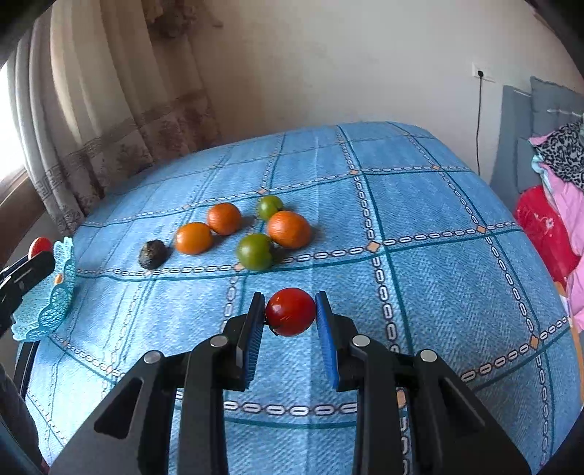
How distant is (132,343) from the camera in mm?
164

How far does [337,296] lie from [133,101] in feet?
2.745

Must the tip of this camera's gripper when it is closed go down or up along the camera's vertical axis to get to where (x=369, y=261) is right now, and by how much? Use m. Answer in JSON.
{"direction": "up", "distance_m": 0.020}

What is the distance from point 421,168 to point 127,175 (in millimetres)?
786

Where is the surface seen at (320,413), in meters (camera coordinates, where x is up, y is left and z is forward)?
(-0.105, -0.018, 0.106)

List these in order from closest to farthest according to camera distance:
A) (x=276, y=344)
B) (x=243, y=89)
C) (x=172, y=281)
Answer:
(x=276, y=344) < (x=172, y=281) < (x=243, y=89)

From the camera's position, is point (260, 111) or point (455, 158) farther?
point (260, 111)

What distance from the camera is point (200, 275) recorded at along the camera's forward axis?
21.4cm

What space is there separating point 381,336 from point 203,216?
258mm

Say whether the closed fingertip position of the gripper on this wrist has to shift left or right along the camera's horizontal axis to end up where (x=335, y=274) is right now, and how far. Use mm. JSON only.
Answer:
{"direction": "right", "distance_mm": 36}

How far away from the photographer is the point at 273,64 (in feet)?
2.712

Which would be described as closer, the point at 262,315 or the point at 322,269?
the point at 262,315

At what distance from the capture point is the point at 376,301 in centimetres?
15.5

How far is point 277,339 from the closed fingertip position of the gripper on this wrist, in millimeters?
43

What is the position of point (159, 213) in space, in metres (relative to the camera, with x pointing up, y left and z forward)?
(0.045, 0.215, 0.324)

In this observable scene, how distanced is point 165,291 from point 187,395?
0.610ft

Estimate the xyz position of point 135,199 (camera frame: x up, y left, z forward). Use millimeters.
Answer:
(89, 327, 389)

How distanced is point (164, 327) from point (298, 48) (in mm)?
1151

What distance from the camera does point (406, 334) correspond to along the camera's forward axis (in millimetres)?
128

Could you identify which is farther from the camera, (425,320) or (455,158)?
(455,158)

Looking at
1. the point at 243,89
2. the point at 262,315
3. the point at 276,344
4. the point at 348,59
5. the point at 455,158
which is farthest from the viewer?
the point at 243,89

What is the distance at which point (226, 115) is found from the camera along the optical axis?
1.019 meters

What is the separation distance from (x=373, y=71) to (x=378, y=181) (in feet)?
3.123

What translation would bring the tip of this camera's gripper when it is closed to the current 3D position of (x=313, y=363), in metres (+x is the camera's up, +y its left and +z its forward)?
(-0.044, -0.014, 0.003)

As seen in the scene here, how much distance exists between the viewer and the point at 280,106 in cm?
97.7

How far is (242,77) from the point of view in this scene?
87.6 centimetres

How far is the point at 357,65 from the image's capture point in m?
0.784
